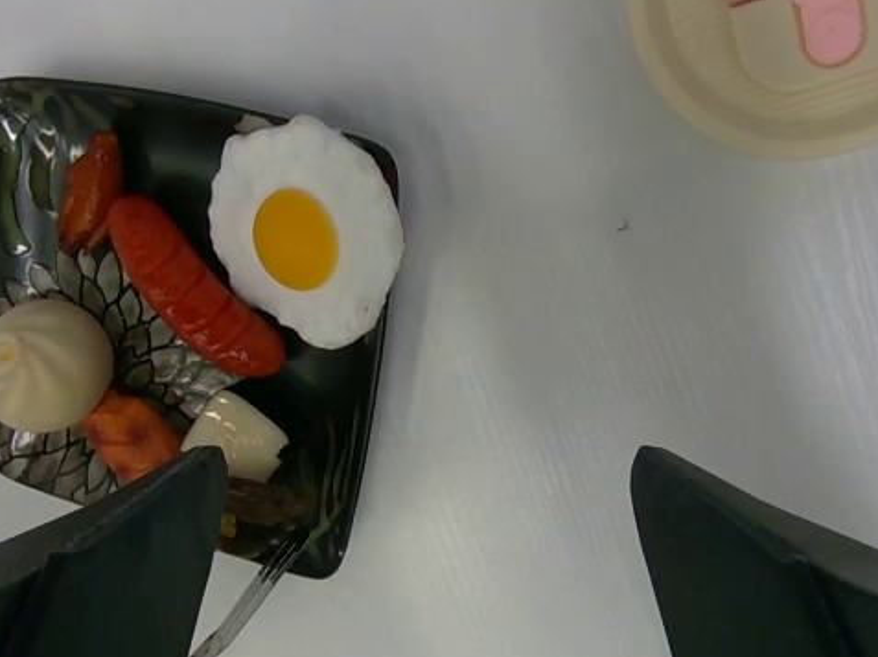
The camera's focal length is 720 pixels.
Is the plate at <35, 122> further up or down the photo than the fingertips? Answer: Up
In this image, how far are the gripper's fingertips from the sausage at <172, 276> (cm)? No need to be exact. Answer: 18 centimetres
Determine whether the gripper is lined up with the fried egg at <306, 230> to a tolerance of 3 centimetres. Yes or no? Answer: No
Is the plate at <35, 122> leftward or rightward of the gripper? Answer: Left
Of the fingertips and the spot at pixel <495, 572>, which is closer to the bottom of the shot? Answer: The spot at pixel <495, 572>
